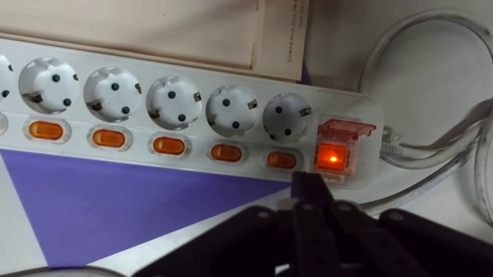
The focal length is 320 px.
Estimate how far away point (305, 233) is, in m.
0.104
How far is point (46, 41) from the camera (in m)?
0.226
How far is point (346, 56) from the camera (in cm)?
28.5
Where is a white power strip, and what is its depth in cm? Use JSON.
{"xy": [153, 100], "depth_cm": 24.1}
